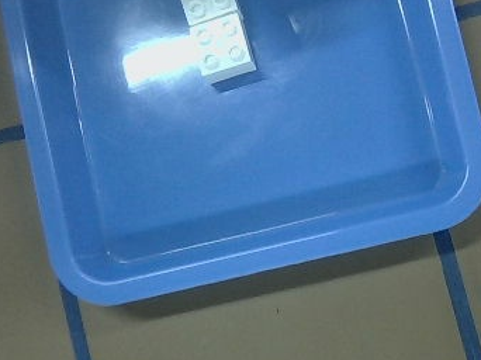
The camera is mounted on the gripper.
<question>What gripper opening do I need for the block at [220, 38]?</question>
<answer>3.1 cm.</answer>
